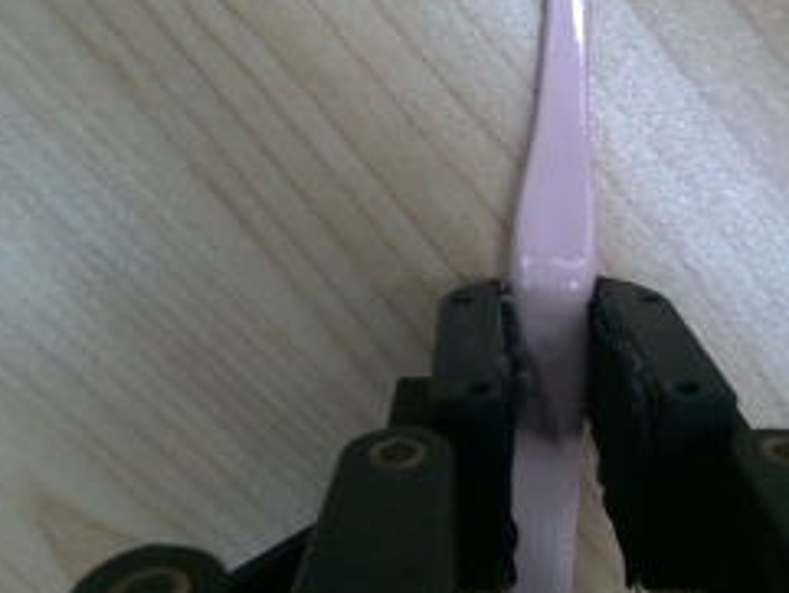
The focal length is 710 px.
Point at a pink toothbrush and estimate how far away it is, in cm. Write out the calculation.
Pixel: (554, 214)
Endpoints: (508, 296), (589, 300)
Apparent size = sqrt((589 - 508)^2 + (300 - 296)^2) = 81 px
True size ≈ 1.0 cm
Distance from the camera = focal length * true size / apparent size = 710 * 1.0 / 81 = 8.8 cm
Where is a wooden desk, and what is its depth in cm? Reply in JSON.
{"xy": [122, 152], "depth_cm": 10.7}
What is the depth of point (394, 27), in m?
0.105
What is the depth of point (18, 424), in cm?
11.4
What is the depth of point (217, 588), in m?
0.056
